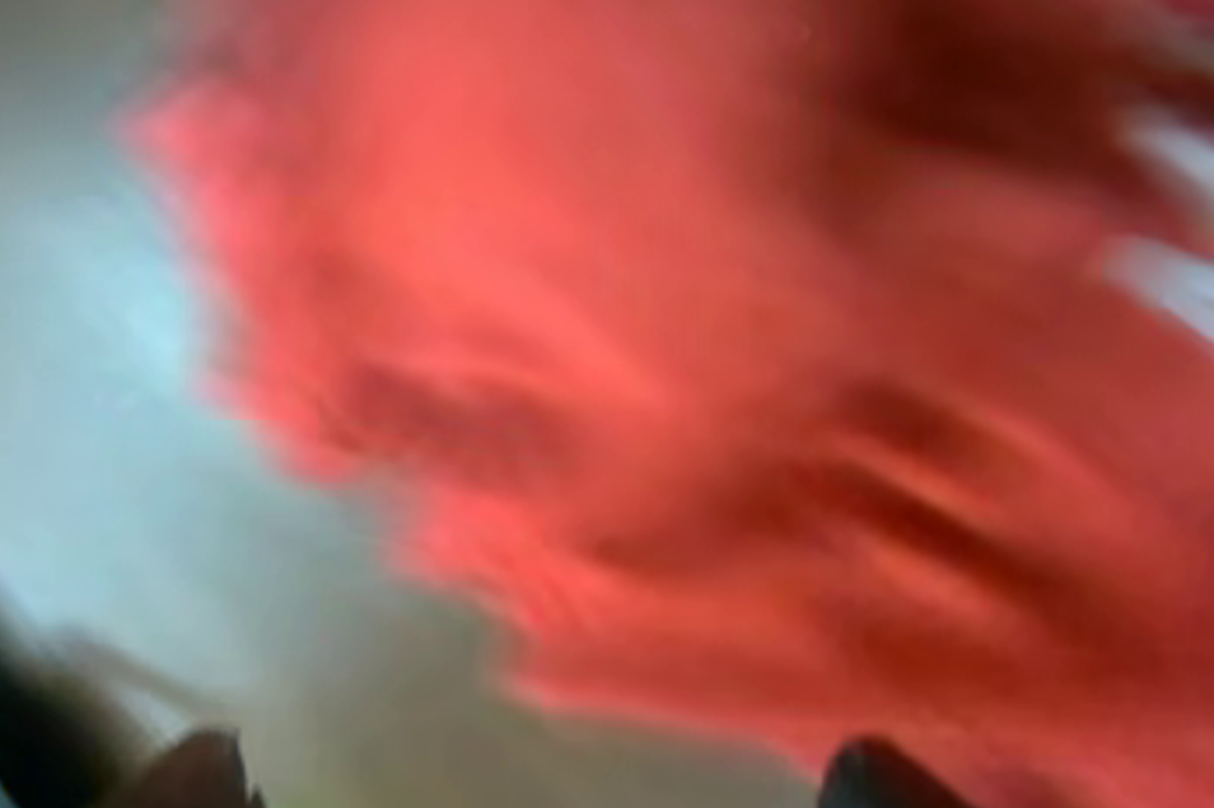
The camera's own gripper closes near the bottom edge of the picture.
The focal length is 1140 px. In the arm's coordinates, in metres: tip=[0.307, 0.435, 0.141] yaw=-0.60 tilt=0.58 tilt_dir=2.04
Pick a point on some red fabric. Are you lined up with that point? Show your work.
Red fabric: pixel (904, 344)
Spot straight below the gripper: (895, 471)
Gap right in the image ≈ 0.001 m
Gap up in the image ≈ 0.024 m
Image right, in the arm's axes = (cos(yaw), sin(yaw)) = (cos(-0.60), sin(-0.60)) = (0.825, -0.565)
Image up, in the arm's axes = (-sin(yaw), cos(yaw)) = (0.565, 0.825)
Move = gap right × image right + gap up × image up = 0.001 × (0.825, -0.565) + 0.024 × (0.565, 0.825) = (0.014, 0.019) m
Goal = tip + move = (0.307, 0.435) + (0.014, 0.019) = (0.321, 0.454) m
Length of the move = √(0.014² + 0.019²) = 0.024 m
Lined up (within 0.02 m)? 0.024 ≥ 0.02, so no
